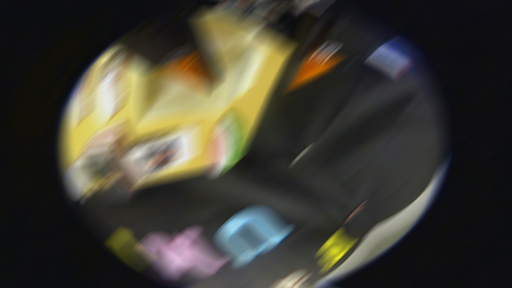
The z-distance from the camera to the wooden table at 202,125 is 50.6 centimeters.
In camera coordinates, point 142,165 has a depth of 33.8 centimeters.
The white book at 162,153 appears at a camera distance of 39.2 centimeters.
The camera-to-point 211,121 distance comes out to 52.5 centimeters.
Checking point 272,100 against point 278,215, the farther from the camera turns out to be point 272,100.
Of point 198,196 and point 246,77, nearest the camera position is point 246,77.
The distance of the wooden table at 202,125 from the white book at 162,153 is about 20.6 centimeters.
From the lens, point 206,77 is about 11.0 centimeters away.
